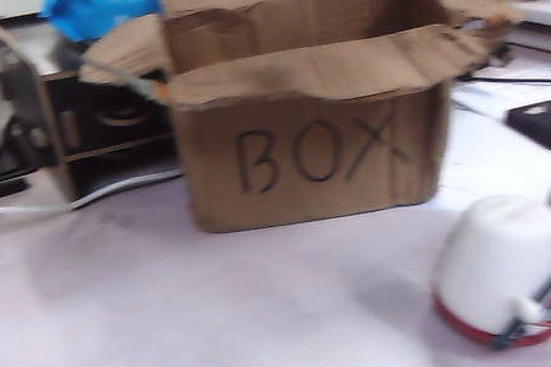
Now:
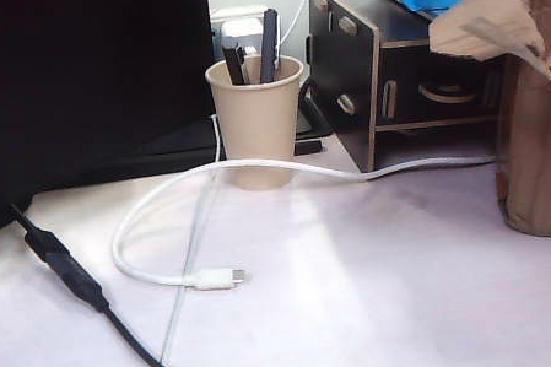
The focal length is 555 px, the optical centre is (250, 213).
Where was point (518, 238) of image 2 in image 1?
[208, 238]
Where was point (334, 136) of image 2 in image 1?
[41, 171]
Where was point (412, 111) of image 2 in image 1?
[98, 136]
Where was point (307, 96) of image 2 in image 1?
[14, 133]
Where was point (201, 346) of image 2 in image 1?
out of view
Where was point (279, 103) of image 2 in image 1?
out of view
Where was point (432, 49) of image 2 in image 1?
[80, 79]
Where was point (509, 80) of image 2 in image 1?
hidden
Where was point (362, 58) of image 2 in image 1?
[35, 92]
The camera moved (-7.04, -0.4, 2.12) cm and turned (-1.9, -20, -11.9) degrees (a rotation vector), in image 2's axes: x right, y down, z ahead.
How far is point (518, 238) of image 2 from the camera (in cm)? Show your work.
Match in image 1: (208, 238)
Lens distortion: small
With the camera's turn undone = (208, 238) rotated by (1.9, 20, 11.9) degrees = (402, 231)
Disparity in x = 402 - 518 = -116 px
Pixels from centre = 402 - 250 = 152 px
Depth = (focal length * move right - pixels from centre * move ahead) / disparity = (555 * (-7.04) - 152 * 2.12) / (-116) = (-3907.2 - 322.24) / (-116) = -4229.44 / (-116) = 36.5 cm
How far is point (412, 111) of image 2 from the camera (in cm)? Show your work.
Match in image 1: (98, 136)
Lens distortion: small
With the camera's turn undone = (98, 136) rotated by (1.9, 20, 11.9) degrees = (314, 110)
Disparity in x = 314 - 412 = -98 px
Pixels from centre = 314 - 250 = 64 px
Depth = (focal length * move right - pixels from centre * move ahead) / disparity = (555 * (-7.04) - 64 * 2.12) / (-98) = (-3907.2 - 135.68) / (-98) = -4042.88 / (-98) = 41.3 cm
